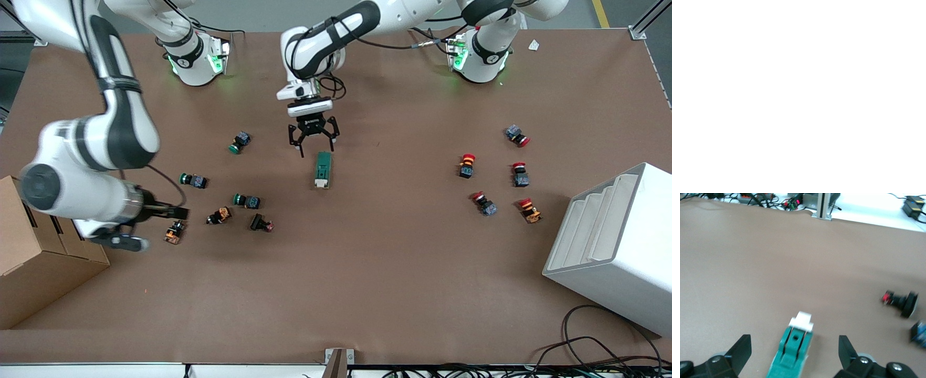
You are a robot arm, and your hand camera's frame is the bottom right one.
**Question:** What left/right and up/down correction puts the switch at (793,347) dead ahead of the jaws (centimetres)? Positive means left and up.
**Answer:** (+0.5, -2.9)

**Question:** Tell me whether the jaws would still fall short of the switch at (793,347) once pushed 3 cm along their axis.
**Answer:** Yes.

